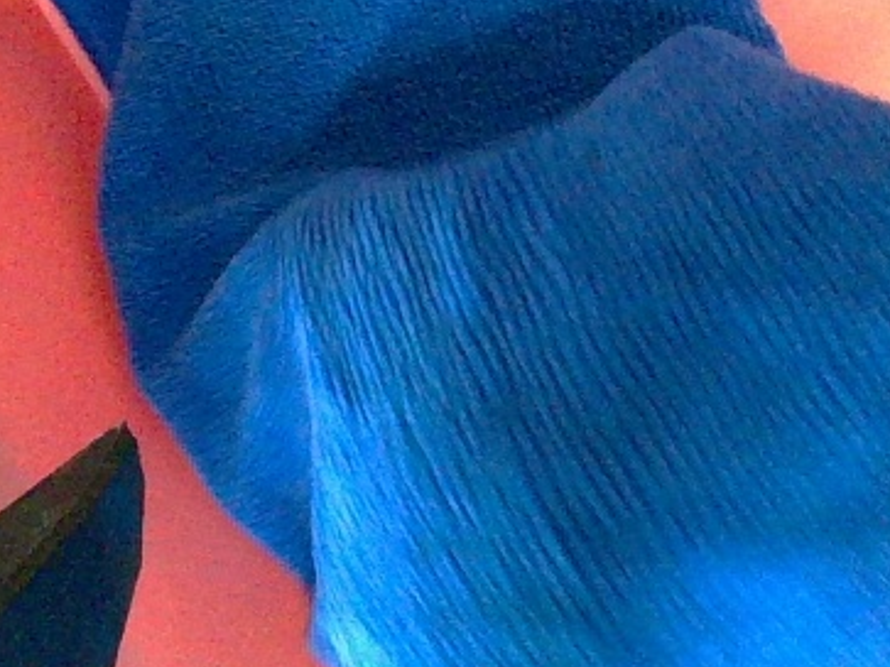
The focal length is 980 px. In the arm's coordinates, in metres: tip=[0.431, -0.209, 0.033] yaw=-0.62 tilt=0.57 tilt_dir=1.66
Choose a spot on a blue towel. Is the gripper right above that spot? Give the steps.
Blue towel: pixel (597, 378)
Spot straight below the gripper: (563, 426)
Error right in the picture ≈ 0.002 m
Error up in the picture ≈ 0.005 m
Picture right, in the arm's axes = (cos(yaw), sin(yaw)) = (cos(-0.62), sin(-0.62)) = (0.814, -0.581)
Picture up, in the arm's axes = (-sin(yaw), cos(yaw)) = (0.581, 0.814)
Move = error right × picture right + error up × picture up = 0.002 × (0.814, -0.581) + 0.005 × (0.581, 0.814) = (0.005, 0.003) m
Goal = tip + move = (0.431, -0.209) + (0.005, 0.003) = (0.436, -0.206) m
Length of the move = √(0.005² + 0.003²) = 0.006 m
Lined up (within 0.02 m)? 0.006 < 0.02, so yes
